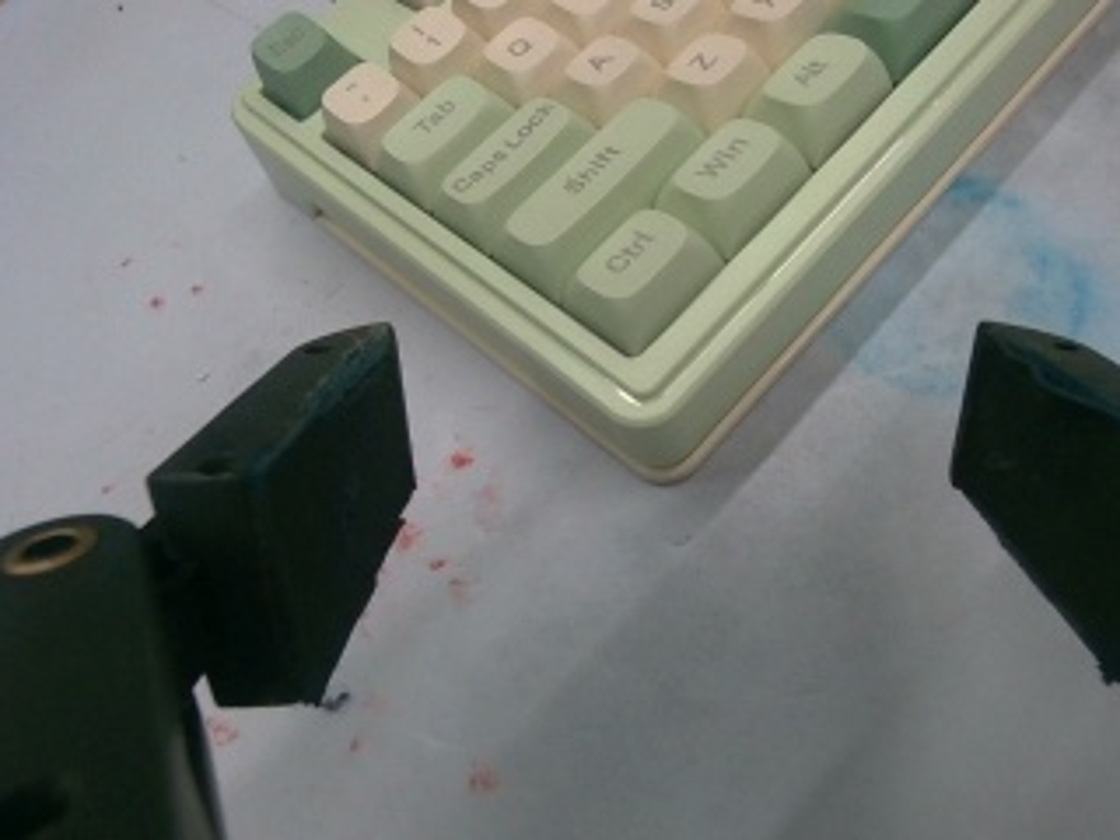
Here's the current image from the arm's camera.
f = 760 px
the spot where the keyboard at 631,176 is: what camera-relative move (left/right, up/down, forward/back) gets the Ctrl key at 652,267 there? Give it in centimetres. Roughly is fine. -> Left by 0 cm, up by 2 cm, forward by 1 cm
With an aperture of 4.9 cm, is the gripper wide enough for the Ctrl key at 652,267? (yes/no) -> Yes
